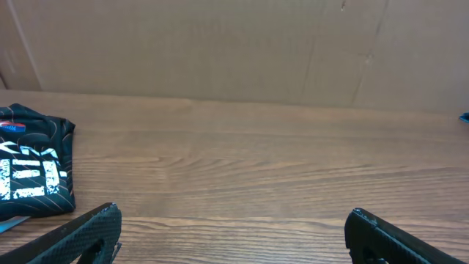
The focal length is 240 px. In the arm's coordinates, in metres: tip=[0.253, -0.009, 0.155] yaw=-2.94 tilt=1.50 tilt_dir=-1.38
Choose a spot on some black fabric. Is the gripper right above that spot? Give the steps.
Black fabric: at (38, 131)
Going straight down, the gripper lands: below the picture
Error right in the picture ≈ -0.276 m
Error up in the picture ≈ 0.229 m
Picture right, in the arm's axes = (cos(yaw), sin(yaw)) = (cos(-2.94), sin(-2.94)) = (-0.980, -0.200)
Picture up, in the arm's axes = (-sin(yaw), cos(yaw)) = (0.200, -0.980)
Move = error right * picture right + error up * picture up = -0.276 * (-0.980, -0.200) + 0.229 * (0.200, -0.980) = (0.316, -0.169) m
Goal = tip + move = (0.253, -0.009) + (0.316, -0.169) = (0.569, -0.178) m
Distance to move = sqrt(0.316^2 + (-0.169)^2) = 0.358 m
Lined up (within 0.02 m)? 0.358 >= 0.02, so no
